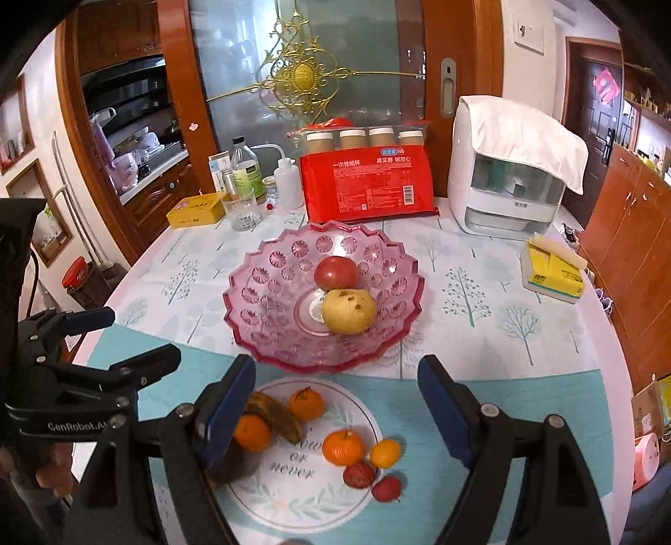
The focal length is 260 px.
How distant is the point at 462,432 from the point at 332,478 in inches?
9.48

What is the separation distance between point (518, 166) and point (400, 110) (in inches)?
13.16

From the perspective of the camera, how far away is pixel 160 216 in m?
1.315

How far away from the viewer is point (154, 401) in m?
0.296

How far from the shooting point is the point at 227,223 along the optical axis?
615mm

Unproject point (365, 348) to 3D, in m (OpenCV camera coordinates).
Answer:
(0.033, 0.069, 0.286)

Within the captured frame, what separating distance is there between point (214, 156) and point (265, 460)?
2.527 ft

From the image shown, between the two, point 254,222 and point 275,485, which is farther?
point 254,222

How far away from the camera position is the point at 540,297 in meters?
0.370

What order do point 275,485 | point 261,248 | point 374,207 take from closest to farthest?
point 275,485 → point 261,248 → point 374,207

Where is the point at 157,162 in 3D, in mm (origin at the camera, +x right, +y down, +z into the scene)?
(-1177, -830, 1225)

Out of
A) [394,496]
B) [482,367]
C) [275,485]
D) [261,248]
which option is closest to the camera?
[394,496]

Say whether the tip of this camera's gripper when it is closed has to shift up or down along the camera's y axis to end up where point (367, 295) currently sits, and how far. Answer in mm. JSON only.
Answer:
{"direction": "up", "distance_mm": 27}

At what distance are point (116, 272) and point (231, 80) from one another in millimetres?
1336

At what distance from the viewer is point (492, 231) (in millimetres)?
487

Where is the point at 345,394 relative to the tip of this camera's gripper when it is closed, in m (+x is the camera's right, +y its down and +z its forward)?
(0.010, 0.097, 0.176)

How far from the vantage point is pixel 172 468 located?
45mm

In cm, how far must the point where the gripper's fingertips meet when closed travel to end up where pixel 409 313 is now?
19.1

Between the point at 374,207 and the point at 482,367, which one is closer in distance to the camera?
the point at 482,367

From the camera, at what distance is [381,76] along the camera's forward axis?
46.2 centimetres

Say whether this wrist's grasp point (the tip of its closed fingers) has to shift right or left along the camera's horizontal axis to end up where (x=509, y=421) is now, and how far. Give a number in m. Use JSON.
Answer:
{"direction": "right", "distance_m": 0.056}

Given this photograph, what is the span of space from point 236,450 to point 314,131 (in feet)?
1.873

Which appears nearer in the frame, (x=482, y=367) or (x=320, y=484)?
(x=320, y=484)

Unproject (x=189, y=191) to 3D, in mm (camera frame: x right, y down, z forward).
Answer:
(-1068, -700, 1542)

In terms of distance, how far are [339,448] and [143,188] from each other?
1.652m

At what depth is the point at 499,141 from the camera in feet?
1.057

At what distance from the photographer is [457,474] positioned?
0.215m
